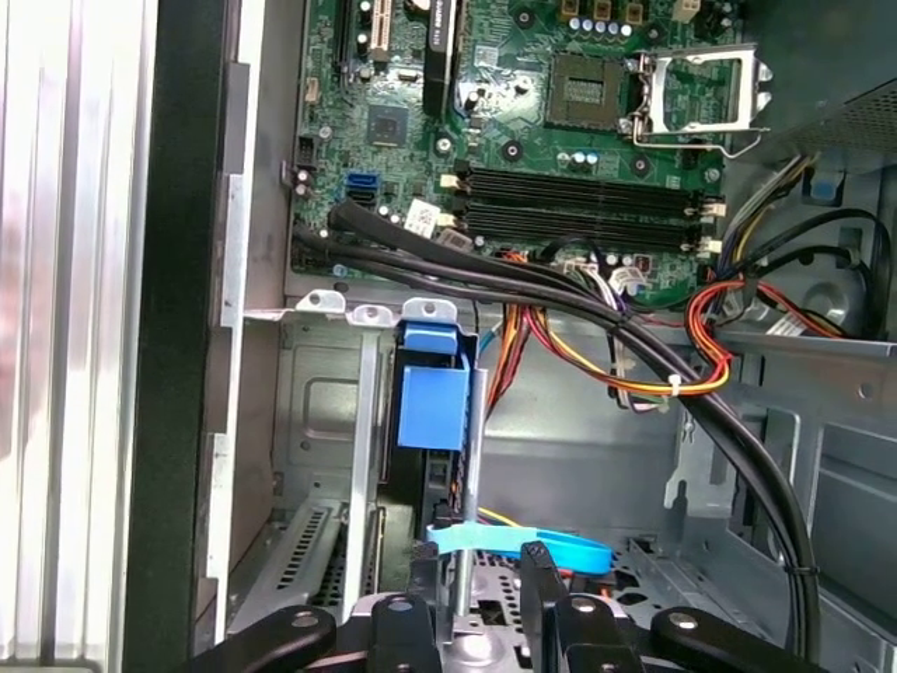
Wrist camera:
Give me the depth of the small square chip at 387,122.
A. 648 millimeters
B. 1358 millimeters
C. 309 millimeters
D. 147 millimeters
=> C
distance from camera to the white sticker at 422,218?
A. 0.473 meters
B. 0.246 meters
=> B
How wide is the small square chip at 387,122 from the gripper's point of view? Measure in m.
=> 0.022 meters.
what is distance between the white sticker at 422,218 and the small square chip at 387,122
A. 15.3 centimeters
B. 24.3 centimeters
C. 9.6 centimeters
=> C
